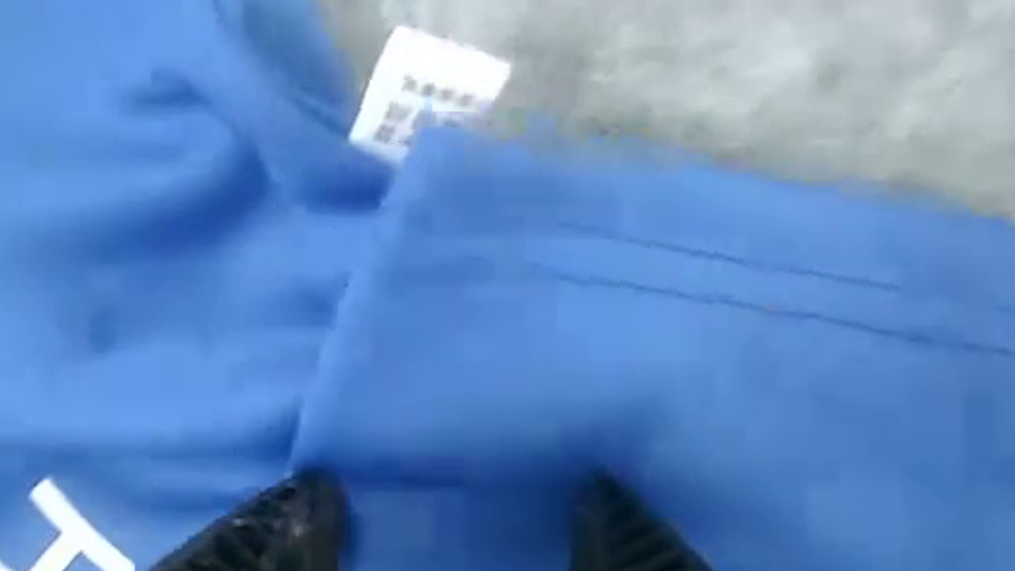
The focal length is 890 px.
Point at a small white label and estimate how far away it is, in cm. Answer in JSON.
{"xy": [431, 88], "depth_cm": 11.7}
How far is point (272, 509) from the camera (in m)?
0.12
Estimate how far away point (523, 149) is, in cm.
11.8
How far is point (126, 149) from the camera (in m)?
0.12
